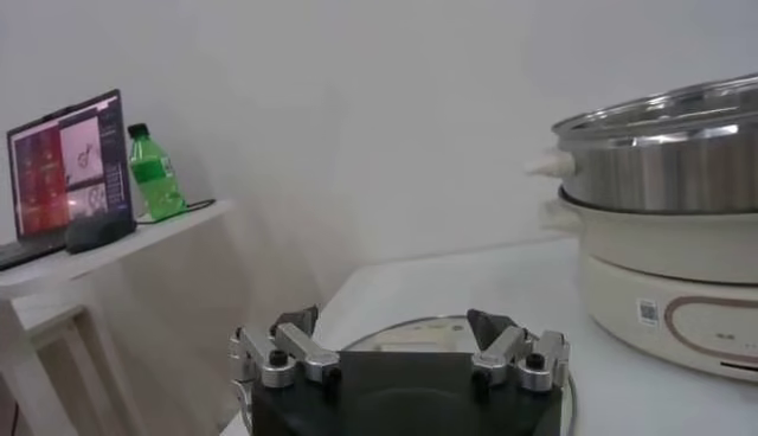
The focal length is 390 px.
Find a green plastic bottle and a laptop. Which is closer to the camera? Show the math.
Green plastic bottle: at (154, 173), depth: about 67.0 cm
Laptop: at (66, 148), depth: about 81.3 cm
Depths: 67.0 < 81.3
Answer: green plastic bottle
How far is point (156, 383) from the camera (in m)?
1.21
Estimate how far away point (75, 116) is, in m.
0.80
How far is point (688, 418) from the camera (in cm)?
29.8
